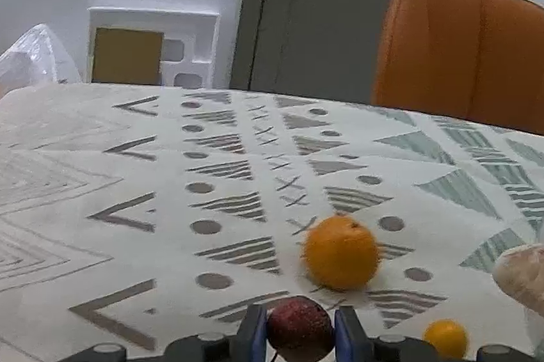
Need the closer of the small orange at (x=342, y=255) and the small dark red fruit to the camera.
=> the small dark red fruit
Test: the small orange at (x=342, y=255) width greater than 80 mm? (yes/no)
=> no
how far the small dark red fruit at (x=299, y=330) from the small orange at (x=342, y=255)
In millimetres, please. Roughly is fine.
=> about 128 mm
